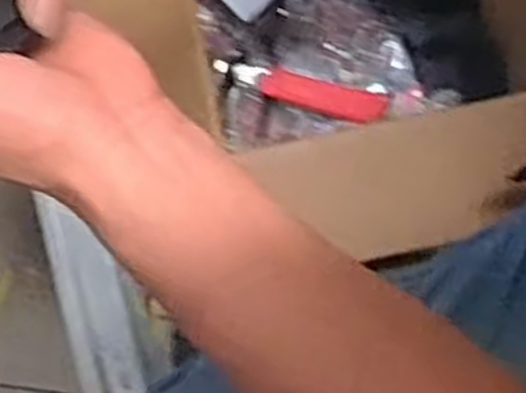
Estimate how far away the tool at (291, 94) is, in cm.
87.4
